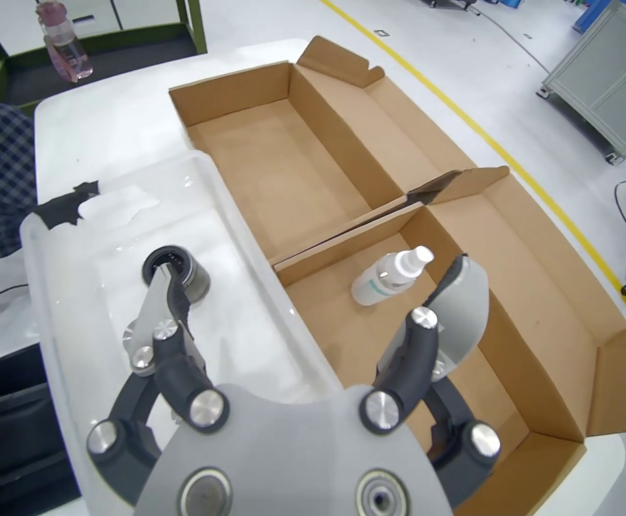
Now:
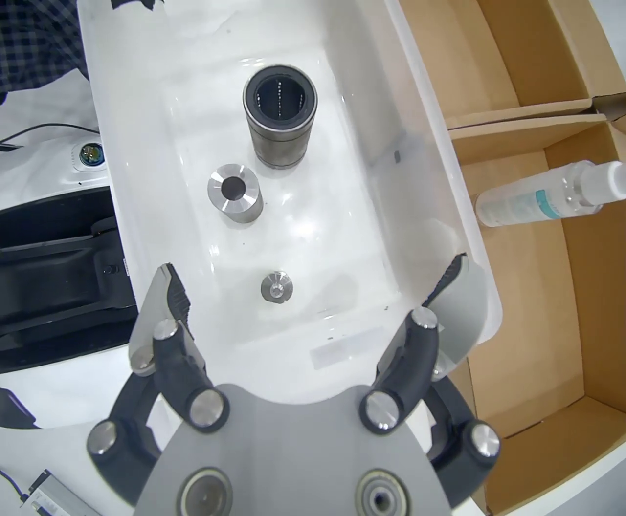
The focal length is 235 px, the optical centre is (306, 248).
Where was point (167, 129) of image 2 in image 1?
[99, 293]
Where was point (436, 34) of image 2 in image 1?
[296, 177]
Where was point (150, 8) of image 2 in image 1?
[75, 224]
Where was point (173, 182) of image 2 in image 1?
[105, 334]
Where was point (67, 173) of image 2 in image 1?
[30, 328]
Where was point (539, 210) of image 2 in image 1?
[377, 293]
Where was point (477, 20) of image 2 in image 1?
[325, 157]
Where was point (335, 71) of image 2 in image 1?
[225, 222]
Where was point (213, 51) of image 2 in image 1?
[131, 231]
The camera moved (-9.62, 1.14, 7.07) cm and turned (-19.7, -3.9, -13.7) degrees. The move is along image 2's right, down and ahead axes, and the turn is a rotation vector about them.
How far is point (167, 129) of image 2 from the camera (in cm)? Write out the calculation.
Same point in image 1: (99, 293)
Lens distortion: too large to triangulate
Estimated depth: about 21.3 cm
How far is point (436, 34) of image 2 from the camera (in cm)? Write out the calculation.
Same point in image 1: (296, 177)
Lens distortion: too large to triangulate
Estimated depth: about 23.8 cm
